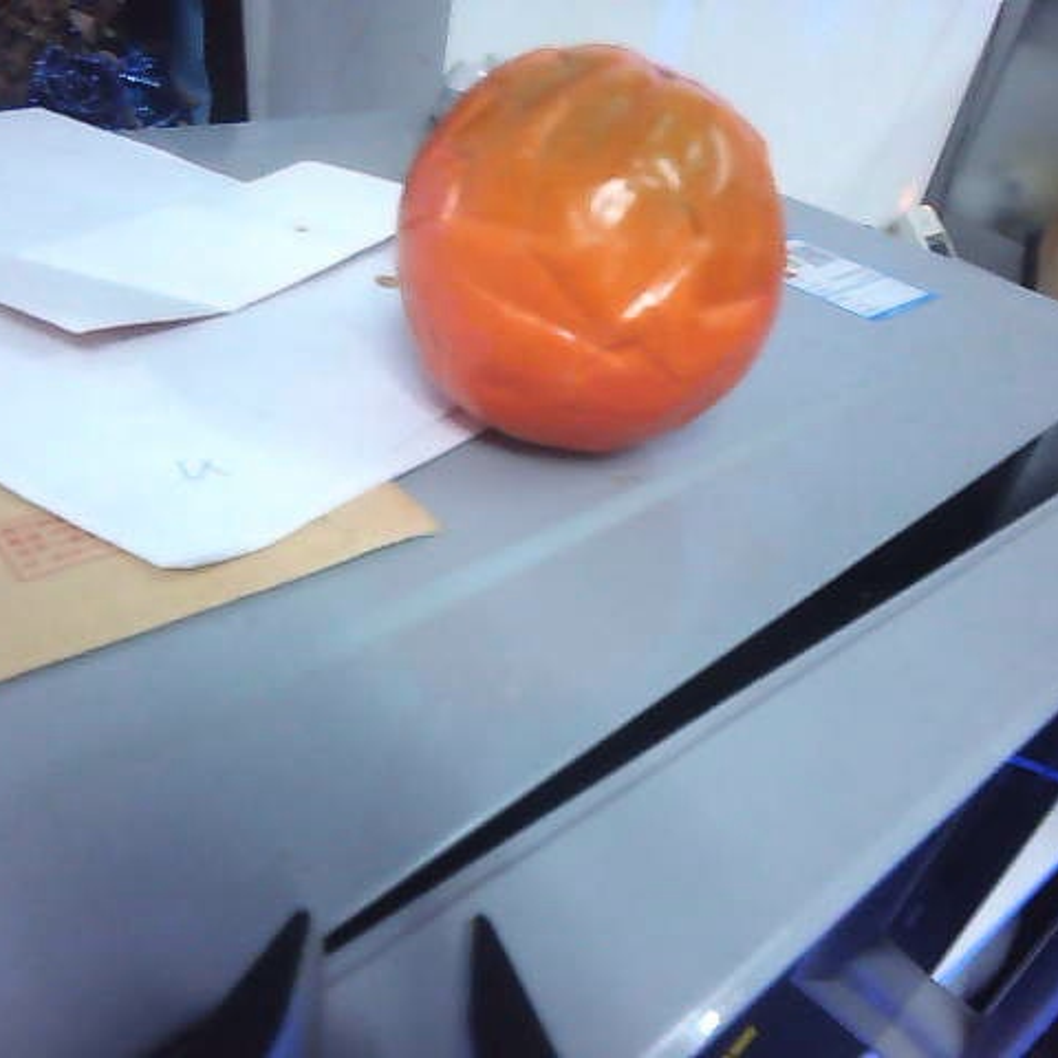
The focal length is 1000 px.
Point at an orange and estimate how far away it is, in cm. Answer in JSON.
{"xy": [594, 243], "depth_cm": 16.5}
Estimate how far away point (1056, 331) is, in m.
0.32
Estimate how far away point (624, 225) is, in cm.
16.5
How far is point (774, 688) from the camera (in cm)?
15.5
